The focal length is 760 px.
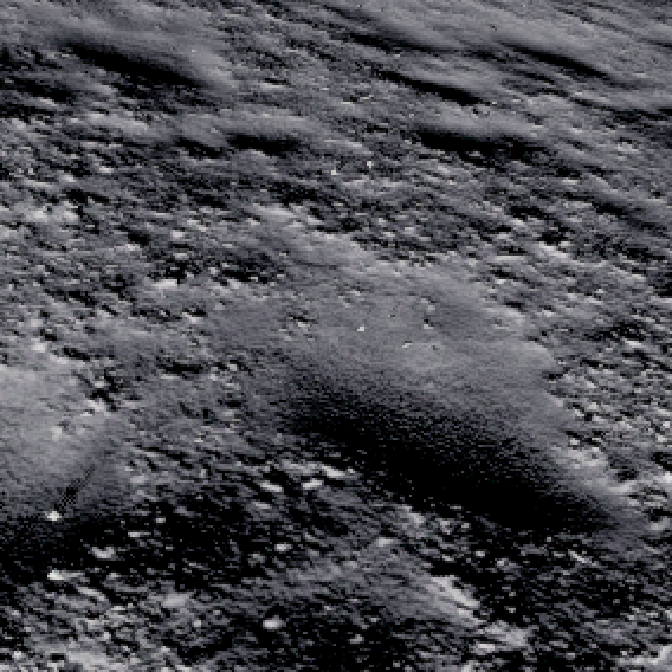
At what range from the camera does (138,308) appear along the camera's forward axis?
11.5 feet

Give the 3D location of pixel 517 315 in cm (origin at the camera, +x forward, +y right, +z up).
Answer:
(372, 91, 10)

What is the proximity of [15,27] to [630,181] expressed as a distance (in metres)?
4.64

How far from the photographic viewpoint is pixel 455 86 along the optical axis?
6.25 meters

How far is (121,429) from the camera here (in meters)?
2.96

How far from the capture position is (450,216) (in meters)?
4.44

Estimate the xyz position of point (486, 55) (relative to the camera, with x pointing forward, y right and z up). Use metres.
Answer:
(7.06, 1.46, 2.76)

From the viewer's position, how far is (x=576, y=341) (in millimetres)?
3595

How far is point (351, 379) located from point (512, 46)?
5.56 meters

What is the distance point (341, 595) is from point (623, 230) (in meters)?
3.10

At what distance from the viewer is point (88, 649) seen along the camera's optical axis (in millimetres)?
2351

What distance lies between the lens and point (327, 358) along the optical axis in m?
3.34

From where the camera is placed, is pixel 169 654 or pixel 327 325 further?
pixel 327 325

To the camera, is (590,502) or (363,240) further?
(363,240)

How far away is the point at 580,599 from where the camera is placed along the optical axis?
8.24 feet

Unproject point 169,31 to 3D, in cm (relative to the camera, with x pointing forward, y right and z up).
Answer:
(628, -132, 248)

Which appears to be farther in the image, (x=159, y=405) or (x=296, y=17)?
(x=296, y=17)

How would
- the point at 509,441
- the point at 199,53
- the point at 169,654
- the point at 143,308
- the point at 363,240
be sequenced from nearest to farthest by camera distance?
the point at 169,654, the point at 509,441, the point at 143,308, the point at 363,240, the point at 199,53

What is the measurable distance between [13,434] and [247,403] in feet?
2.49

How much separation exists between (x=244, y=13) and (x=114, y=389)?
4.98m

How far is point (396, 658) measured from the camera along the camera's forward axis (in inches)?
92.3

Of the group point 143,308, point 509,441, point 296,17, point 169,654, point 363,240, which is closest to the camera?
point 169,654

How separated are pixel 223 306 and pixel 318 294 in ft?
1.41
